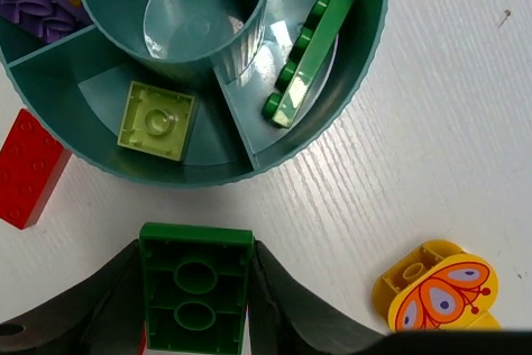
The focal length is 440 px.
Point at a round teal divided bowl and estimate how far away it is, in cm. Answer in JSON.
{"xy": [198, 8], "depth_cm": 22.3}
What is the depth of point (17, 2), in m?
0.157
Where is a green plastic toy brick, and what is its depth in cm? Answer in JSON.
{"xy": [195, 266], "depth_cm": 14.3}
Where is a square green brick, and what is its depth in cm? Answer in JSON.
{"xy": [157, 115], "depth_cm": 21.3}
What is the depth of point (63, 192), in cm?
27.0
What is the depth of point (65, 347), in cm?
6.7
